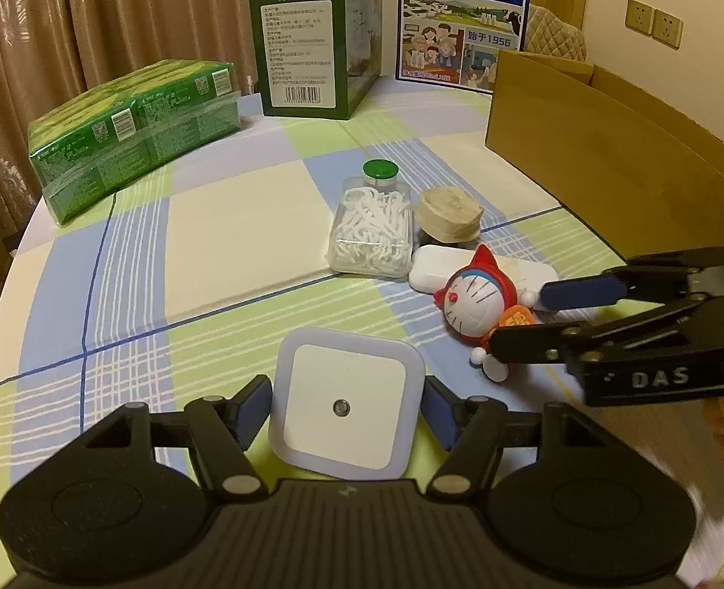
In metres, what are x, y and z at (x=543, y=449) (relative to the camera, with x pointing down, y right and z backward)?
(0.035, 0.041, -0.068)

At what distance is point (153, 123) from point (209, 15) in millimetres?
1050

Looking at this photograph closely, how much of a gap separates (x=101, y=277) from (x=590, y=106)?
45.5 cm

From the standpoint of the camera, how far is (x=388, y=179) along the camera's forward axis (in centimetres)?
28.8

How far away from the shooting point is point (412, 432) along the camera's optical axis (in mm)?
131

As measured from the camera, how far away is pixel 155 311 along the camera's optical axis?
228mm

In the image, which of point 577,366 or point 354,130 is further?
point 354,130

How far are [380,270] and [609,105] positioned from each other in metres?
0.25

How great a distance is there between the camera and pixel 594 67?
1.195ft

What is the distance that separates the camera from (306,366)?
13.6 centimetres

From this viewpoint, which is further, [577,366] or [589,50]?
[589,50]

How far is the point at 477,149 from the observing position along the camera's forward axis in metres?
0.40

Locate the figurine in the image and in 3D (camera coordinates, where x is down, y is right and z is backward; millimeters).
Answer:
(477, 302), at (4, 63, -191)

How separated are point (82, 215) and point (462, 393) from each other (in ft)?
1.35

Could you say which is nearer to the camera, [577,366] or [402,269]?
[577,366]

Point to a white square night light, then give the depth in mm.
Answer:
(347, 398), 134 mm

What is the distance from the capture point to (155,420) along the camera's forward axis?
0.274 feet

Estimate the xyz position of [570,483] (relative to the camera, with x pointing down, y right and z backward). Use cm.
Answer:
(3.7, 4.1, -5.5)

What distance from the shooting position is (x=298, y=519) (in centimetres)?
5.2
